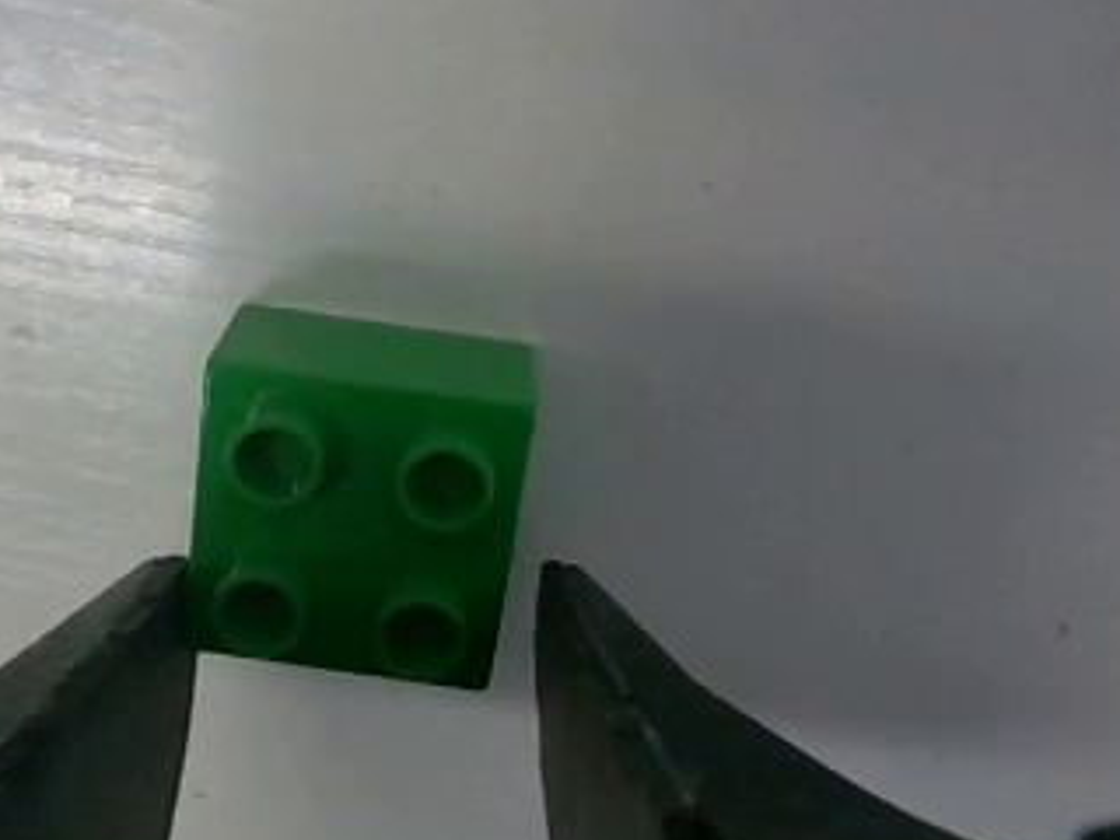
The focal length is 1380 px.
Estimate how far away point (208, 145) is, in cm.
13.6
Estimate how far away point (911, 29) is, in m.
0.126
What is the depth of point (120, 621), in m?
0.125
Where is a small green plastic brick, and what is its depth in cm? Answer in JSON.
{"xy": [362, 470], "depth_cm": 12.9}
